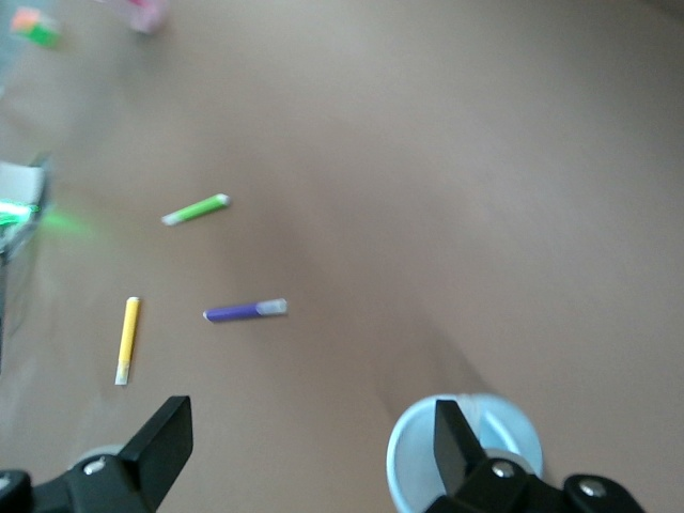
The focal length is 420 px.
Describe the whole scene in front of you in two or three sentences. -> You are looking at a mostly bare brownish surface with a green, a yellow and a purple marker scattered on its left half. A pale blue round cup sits at the bottom, partly hidden by one of your black gripper fingers. At the left edge there is an object with a glowing green light, and some blurry colourful items are in the top left corner.
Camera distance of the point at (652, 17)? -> about 338 mm
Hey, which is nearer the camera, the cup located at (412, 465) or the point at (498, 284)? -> the cup located at (412, 465)
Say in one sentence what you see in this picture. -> Three markers in green, yellow and purple lie on a plain brownish surface, with a pale blue cup near the black gripper parts at the bottom edge.
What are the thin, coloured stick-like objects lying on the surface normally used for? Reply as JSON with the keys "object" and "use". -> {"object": "markers", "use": "drawing, colouring or writing"}
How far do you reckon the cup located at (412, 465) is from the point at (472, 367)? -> about 101 mm
